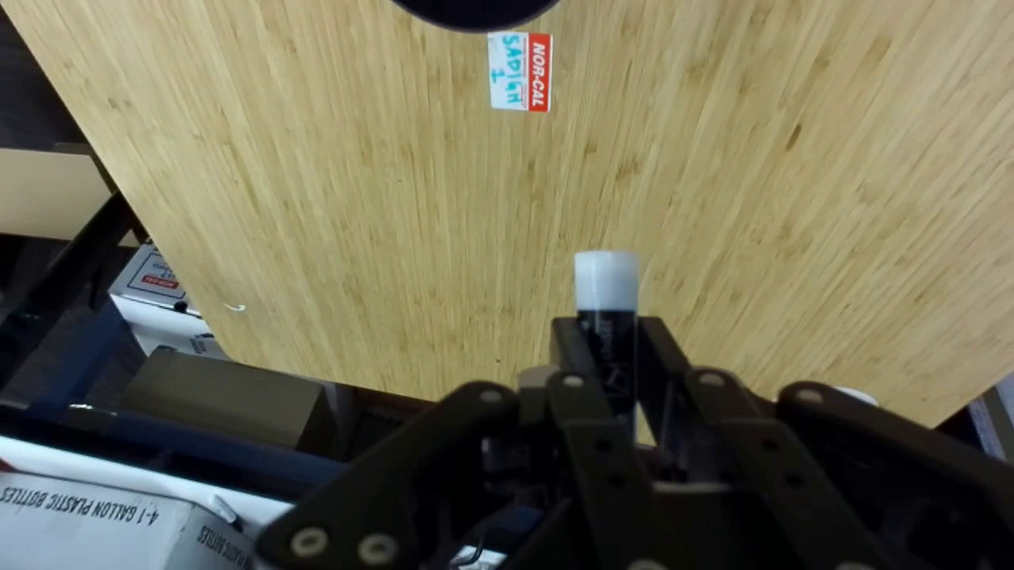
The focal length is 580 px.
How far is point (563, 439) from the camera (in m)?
0.10
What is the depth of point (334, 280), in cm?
55.3
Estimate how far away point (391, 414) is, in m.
1.07
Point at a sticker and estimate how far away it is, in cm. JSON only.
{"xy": [519, 48], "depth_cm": 33.7}
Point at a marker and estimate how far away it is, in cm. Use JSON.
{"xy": [604, 267], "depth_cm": 16.8}
